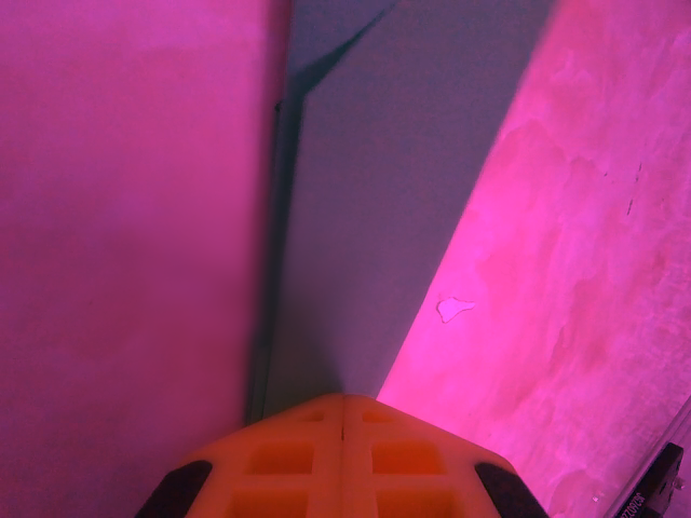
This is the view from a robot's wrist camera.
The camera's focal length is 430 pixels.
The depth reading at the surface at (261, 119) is 7 cm.
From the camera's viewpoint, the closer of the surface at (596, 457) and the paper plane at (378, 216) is the paper plane at (378, 216).
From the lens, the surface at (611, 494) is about 27 cm away.
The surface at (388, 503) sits 6 cm from the camera.
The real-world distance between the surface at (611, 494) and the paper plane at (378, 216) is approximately 30 cm.
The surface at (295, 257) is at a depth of 7 cm.
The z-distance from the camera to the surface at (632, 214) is 18 cm.
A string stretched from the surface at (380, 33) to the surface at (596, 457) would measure 25 cm.
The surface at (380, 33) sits 7 cm from the camera.
